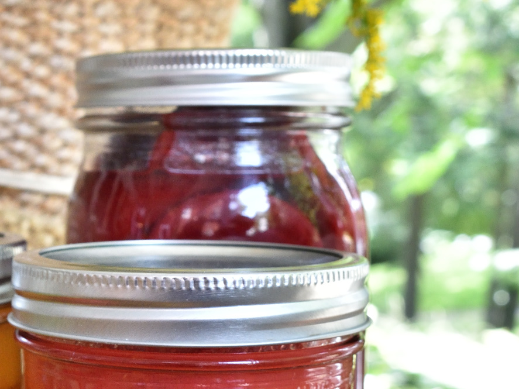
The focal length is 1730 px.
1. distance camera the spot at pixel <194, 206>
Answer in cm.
51.0 cm
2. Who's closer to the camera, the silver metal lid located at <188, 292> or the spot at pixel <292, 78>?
the silver metal lid located at <188, 292>
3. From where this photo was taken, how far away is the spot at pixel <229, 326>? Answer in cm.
42.3 cm
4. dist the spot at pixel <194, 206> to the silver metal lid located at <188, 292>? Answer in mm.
92 mm
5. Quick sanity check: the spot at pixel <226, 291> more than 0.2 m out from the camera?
yep
